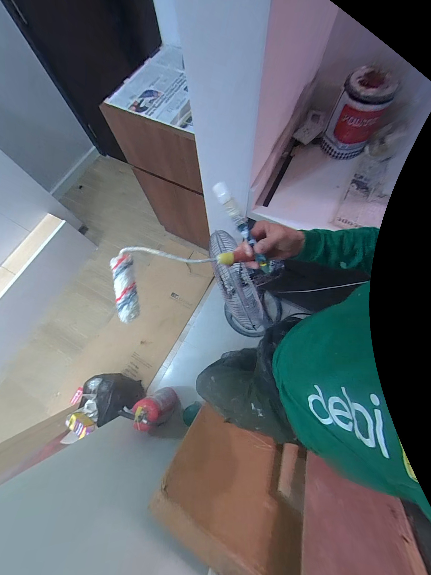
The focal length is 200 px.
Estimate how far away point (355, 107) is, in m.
0.67
